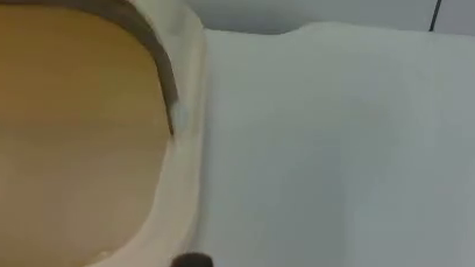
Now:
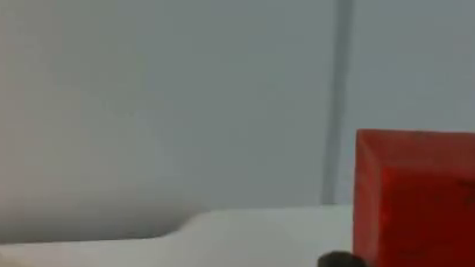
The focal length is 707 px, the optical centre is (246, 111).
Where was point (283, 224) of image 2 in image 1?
[368, 33]
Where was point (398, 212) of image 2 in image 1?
moved
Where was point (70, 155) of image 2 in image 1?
out of view
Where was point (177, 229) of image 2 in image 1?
[268, 29]
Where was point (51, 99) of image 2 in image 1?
out of view
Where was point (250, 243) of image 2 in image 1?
[336, 44]
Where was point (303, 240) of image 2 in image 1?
[386, 48]
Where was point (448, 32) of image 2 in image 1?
out of view
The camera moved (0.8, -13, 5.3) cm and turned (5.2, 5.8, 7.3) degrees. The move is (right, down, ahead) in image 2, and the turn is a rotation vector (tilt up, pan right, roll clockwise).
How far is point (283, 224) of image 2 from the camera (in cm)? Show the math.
In image 1: (368, 33)
Lens distortion: small
Corrected for the turn = (368, 33) rotated by (-5.2, -5.8, -7.3) degrees = (288, 88)
Parallax in y = 88 − 224 = -136 px
Pixels from centre = 88 − 111 = -23 px
Depth = (focal length × move down − pixels from centre × move ahead) ÷ parallax = (707 × (-13) − (-23) × 5.3) ÷ (-136) = (-9191 − (-121.9)) ÷ (-136) = -9069.1 ÷ (-136) = 66.7 cm
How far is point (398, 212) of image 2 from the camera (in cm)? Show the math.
In image 1: it moved, so can't triangulate
Depth by eye ≈ 9.9 cm
